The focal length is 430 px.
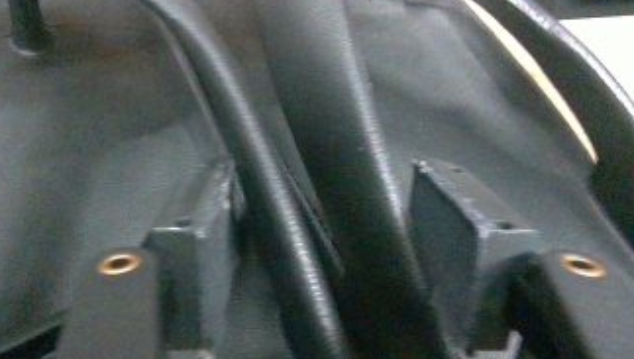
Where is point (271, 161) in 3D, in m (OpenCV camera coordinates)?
(-0.010, -0.004, 0.095)

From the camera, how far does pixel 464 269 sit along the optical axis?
77 millimetres

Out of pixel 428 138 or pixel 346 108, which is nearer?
pixel 346 108

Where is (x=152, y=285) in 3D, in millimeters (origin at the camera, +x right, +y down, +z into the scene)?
(-24, 15, 60)

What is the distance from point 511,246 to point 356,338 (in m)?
0.047

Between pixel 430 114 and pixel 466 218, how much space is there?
0.363 ft

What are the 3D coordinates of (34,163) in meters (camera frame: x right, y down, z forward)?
(-0.102, -0.006, 0.145)

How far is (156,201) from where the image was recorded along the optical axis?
0.135m

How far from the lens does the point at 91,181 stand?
0.485 ft

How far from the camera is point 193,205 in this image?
0.257 ft

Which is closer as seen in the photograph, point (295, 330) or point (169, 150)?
point (295, 330)

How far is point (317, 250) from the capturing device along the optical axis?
98mm

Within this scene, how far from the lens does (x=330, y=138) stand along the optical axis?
9.3cm

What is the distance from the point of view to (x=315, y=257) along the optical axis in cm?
9.4

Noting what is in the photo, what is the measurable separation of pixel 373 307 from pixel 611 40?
23.4 centimetres

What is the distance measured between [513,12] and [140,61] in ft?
0.420

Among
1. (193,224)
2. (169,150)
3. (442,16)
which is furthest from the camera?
(442,16)

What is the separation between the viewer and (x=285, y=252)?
0.093 meters

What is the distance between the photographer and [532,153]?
0.576 ft

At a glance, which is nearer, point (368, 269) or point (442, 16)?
point (368, 269)

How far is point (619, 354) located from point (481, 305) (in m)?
0.023

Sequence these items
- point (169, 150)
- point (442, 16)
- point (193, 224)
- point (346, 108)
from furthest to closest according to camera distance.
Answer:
point (442, 16) > point (169, 150) > point (346, 108) > point (193, 224)

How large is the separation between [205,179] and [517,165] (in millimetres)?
131
